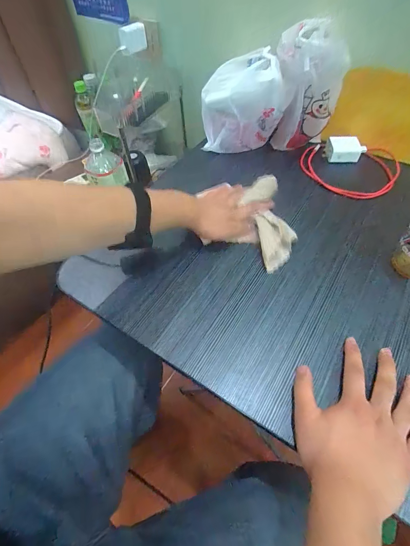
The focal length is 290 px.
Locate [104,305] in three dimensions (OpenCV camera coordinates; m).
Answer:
(-0.148, 0.047, 0.428)

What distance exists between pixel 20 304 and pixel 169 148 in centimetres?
69.1

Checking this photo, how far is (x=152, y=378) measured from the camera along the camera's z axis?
53.0 centimetres

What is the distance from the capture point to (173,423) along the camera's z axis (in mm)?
944

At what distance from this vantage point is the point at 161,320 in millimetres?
414

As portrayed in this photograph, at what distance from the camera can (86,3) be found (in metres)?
0.751

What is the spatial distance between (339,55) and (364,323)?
0.429 meters

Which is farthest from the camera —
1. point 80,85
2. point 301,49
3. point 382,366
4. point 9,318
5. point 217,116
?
point 9,318

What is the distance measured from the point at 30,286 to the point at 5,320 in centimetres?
13.4

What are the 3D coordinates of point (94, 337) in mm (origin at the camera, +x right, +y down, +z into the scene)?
(-195, 115, 512)

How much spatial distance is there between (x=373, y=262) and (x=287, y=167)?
275 millimetres

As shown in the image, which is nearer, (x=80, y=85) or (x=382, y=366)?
(x=382, y=366)

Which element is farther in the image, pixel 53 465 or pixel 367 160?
pixel 367 160

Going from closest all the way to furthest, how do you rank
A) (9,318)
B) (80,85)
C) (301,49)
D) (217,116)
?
(301,49) < (217,116) < (80,85) < (9,318)

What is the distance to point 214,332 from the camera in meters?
0.406

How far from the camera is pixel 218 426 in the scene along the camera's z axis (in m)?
0.910

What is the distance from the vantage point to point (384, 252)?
455 millimetres

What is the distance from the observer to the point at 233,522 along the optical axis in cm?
38.5

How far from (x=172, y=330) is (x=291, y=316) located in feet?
0.558

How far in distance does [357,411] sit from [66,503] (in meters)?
0.351

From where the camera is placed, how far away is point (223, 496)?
16.85 inches

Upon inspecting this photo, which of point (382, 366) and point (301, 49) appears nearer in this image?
point (382, 366)

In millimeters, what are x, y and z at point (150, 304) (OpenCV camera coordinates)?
(-81, 46, 428)
